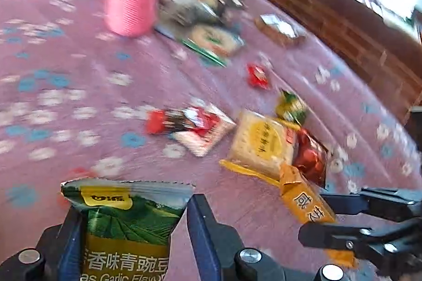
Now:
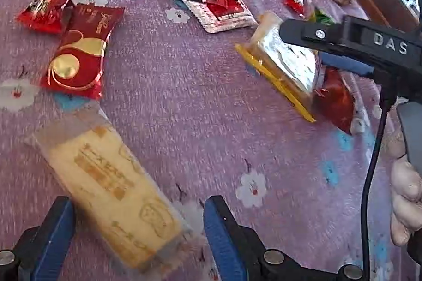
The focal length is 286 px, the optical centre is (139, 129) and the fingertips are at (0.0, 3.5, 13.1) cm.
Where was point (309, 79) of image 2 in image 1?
[285, 159]
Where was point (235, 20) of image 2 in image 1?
[217, 133]
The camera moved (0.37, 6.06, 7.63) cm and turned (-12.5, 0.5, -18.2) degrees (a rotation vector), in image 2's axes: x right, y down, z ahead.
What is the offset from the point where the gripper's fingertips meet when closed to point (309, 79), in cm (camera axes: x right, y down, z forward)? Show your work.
Match in image 1: (285, 159)
Lens distortion: too large to triangulate
Depth ≈ 19.9 cm
Right of the camera ≈ 13.7 cm
Down from the camera ≈ -4.0 cm
From the fingertips = (right, down, depth) - fingertips = (13.7, -4.0, 19.9) - (0.0, 3.5, 13.1) = (13.7, -7.5, 6.8) cm
Is that point where the fingertips would close? no
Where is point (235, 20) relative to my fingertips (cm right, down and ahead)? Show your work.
Match in image 1: (217, 133)
Lens distortion: too large to triangulate
Depth ≈ 22.6 cm
Right of the camera ≈ 8.4 cm
Down from the camera ≈ -9.4 cm
From the fingertips = (right, down, depth) - fingertips = (8.4, -9.4, 22.6) - (0.0, 3.5, 13.1) = (8.4, -12.9, 9.5) cm
Is that point where the fingertips would close? no
